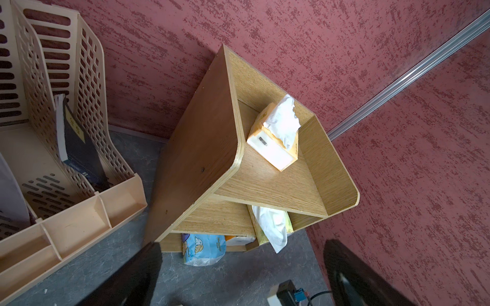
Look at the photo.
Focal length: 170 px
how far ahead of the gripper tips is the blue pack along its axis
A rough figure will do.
0.23 metres.
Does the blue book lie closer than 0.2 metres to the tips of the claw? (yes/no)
No.
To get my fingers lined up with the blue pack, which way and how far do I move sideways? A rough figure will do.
Left by 0.10 metres.
